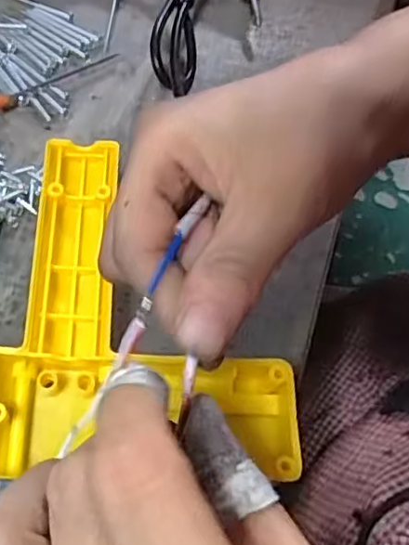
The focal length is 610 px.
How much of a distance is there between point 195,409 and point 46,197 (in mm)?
125

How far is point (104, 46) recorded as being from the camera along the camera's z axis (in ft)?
1.171

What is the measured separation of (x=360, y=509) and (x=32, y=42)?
0.317 m

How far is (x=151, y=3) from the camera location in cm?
38.8

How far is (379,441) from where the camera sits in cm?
37.2

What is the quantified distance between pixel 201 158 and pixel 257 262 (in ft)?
0.123

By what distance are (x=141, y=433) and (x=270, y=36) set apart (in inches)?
12.40

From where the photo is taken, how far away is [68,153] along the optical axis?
271 mm

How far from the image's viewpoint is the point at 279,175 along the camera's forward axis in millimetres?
184

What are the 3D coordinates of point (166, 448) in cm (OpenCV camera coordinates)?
(-0.9, 3.5, 12.8)

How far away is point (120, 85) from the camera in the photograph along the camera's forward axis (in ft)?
1.138

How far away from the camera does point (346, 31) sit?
15.18 inches

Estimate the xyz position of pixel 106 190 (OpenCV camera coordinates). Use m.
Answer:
(-0.043, -0.036, 0.258)

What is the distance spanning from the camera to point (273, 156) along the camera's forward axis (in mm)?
186

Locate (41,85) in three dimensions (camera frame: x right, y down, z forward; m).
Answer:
(-0.095, -0.109, 0.333)

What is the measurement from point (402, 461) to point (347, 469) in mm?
35

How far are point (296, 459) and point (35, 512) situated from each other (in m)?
0.112

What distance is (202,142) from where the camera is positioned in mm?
188
